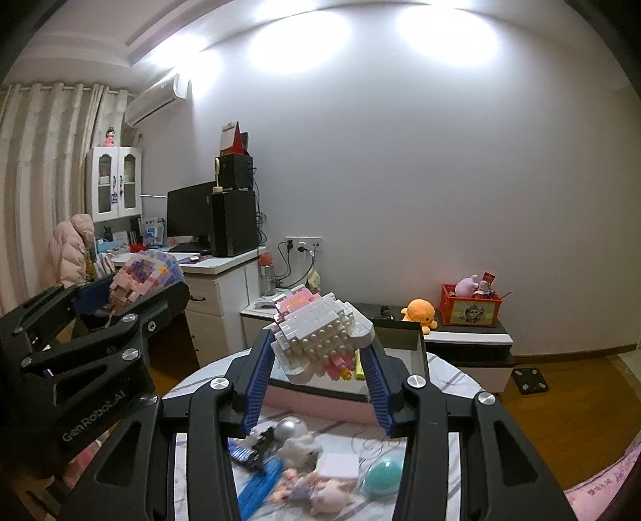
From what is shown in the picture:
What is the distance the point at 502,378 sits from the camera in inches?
36.35

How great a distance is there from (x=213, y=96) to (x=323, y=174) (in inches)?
44.93

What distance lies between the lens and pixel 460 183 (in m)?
1.12

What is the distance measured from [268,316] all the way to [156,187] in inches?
65.57

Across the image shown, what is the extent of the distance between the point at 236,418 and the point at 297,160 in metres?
1.49

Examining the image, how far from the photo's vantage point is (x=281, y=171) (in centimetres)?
141.6

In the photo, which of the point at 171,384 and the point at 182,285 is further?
the point at 171,384

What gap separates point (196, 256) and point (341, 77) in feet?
4.54

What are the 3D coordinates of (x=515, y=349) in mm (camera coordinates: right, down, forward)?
(1366, 514, 1217)

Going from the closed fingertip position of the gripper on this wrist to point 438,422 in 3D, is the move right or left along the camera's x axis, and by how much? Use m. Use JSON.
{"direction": "right", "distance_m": 0.034}

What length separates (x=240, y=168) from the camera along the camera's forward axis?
1.26m

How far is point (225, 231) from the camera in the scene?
125.5cm

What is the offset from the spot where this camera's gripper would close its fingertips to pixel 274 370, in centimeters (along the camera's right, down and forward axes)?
(-6.8, 12.0, 24.6)

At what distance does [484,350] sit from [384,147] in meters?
1.19

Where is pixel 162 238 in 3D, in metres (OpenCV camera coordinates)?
(-1.332, -0.311, 1.833)

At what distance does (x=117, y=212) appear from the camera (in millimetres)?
1653

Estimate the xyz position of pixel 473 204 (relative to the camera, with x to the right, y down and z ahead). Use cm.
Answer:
(87.6, -38.8, 112.9)

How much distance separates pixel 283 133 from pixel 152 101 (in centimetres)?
141.5

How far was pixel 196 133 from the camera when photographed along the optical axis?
1.53m

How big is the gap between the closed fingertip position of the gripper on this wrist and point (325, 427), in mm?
241

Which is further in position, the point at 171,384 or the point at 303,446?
the point at 171,384

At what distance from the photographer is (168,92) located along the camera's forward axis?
1.34 metres

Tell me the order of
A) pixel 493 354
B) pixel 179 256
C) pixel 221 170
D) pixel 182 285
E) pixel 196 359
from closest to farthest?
1. pixel 182 285
2. pixel 493 354
3. pixel 221 170
4. pixel 179 256
5. pixel 196 359

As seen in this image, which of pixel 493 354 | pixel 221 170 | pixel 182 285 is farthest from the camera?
pixel 221 170

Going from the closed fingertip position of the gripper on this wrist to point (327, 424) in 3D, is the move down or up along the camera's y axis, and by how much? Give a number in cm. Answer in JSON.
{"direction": "down", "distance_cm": 17.3}

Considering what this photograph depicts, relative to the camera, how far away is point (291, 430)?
25.2 centimetres

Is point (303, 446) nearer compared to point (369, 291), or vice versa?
point (303, 446)
